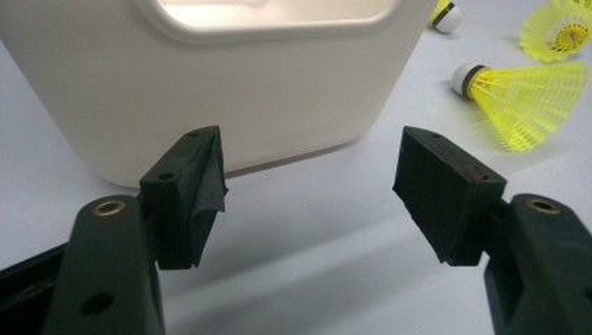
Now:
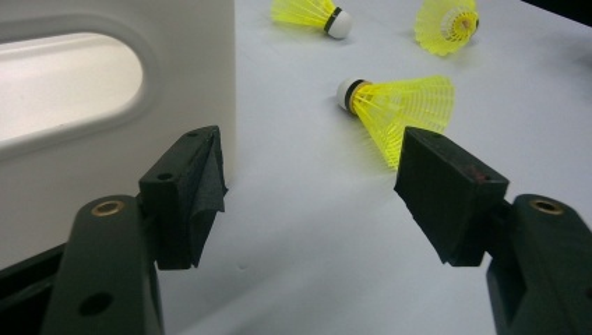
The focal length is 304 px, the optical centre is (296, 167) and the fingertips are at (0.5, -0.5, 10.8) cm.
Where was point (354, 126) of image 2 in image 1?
[468, 108]
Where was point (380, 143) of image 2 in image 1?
[498, 125]
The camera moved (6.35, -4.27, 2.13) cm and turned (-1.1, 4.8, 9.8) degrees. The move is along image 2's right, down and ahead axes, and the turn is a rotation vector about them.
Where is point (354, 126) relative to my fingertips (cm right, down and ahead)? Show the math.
Same point in image 1: (468, 108)
Lens distortion: small
With the camera's turn undone = (468, 108) rotated by (1.1, -4.8, -9.8) degrees = (424, 79)
Parallax in x = 424 - 354 = 70 px
Pixels from centre = 424 - 296 = 128 px
Depth = (focal length * move right - pixels from centre * move ahead) / parallax = (304 * 6.35 - 128 * 2.13) / 70 = (1930.4 - 272.64) / 70 = 1657.76 / 70 = 23.7 cm
Right of the camera = (x - centre x) * depth / focal length = (354 - 296) * 23.7 / 304 = 4.5 cm
Down from the camera = (y - centre y) * depth / focal length = (126 - 167) * 23.7 / 304 = -3.2 cm
From the fingertips = (right, down, depth) - fingertips = (4.5, -3.2, 23.7) - (0.5, -0.5, 10.8) = (4.0, -2.7, 12.9) cm
Between the fingers? no
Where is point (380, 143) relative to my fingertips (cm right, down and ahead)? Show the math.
Same point in image 1: (498, 125)
Lens distortion: small
With the camera's turn undone = (498, 125) rotated by (1.1, -4.8, -9.8) degrees = (454, 91)
Parallax in x = 454 - 380 = 74 px
Pixels from centre = 454 - 296 = 158 px
Depth = (focal length * move right - pixels from centre * move ahead) / parallax = (304 * 6.35 - 158 * 2.13) / 74 = (1930.4 - 336.54) / 74 = 1593.86 / 74 = 21.5 cm
Right of the camera = (x - centre x) * depth / focal length = (380 - 296) * 21.5 / 304 = 5.9 cm
Down from the camera = (y - centre y) * depth / focal length = (143 - 167) * 21.5 / 304 = -1.7 cm
From the fingertips = (right, down, depth) - fingertips = (5.9, -1.7, 21.5) - (0.5, -0.5, 10.8) = (5.4, -1.2, 10.7) cm
Between the fingers? no
